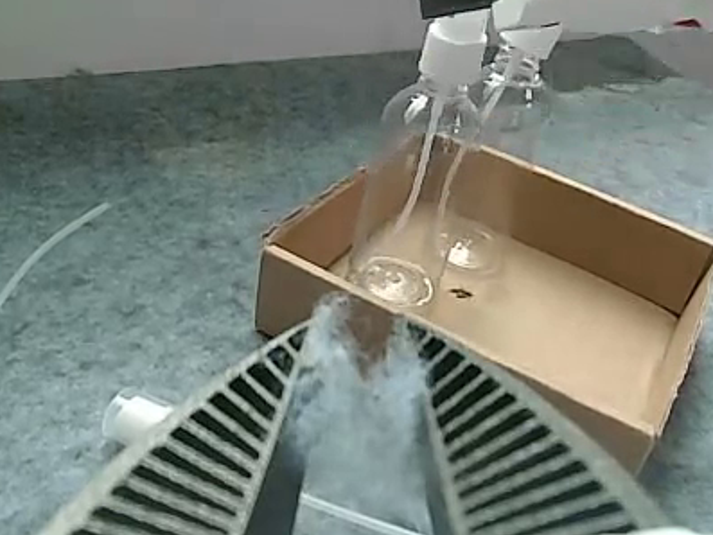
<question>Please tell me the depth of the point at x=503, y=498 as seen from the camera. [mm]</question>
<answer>Approximately 96 millimetres.</answer>
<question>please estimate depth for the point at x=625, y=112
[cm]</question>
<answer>Approximately 60.7 centimetres.</answer>
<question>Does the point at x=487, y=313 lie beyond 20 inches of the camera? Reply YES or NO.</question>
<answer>NO.</answer>
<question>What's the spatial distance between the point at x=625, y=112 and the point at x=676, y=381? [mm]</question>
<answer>Approximately 365 millimetres.</answer>
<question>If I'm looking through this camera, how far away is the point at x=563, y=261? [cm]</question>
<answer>Approximately 41.3 centimetres.</answer>
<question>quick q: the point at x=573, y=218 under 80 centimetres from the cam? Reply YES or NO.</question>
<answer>YES.</answer>
